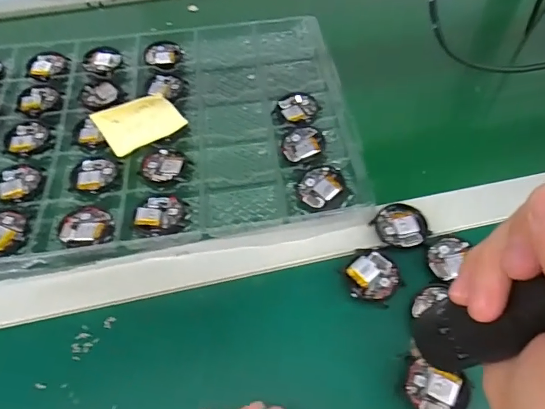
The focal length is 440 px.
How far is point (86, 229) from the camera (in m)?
0.37
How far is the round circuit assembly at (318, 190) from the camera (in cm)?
39.5
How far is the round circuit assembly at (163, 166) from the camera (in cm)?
41.9
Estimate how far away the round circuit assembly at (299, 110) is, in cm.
46.1
